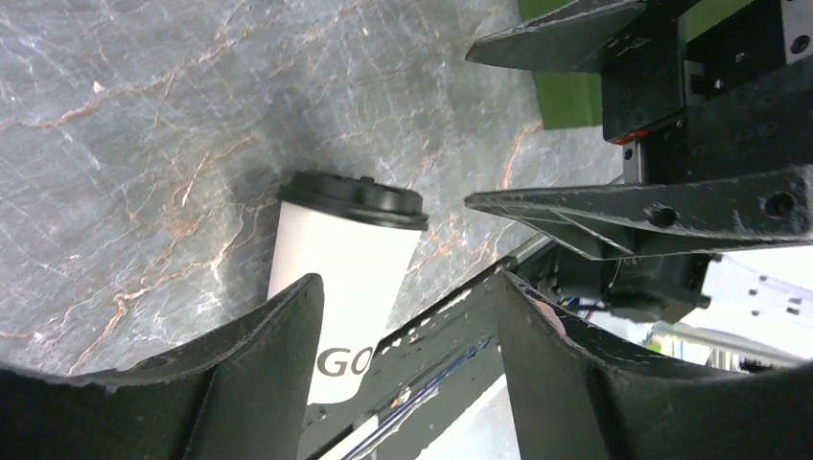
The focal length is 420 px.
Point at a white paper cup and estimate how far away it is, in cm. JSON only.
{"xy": [351, 219], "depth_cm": 20.7}
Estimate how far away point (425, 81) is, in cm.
33.6
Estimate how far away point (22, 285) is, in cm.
18.6
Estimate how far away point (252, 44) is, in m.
0.244
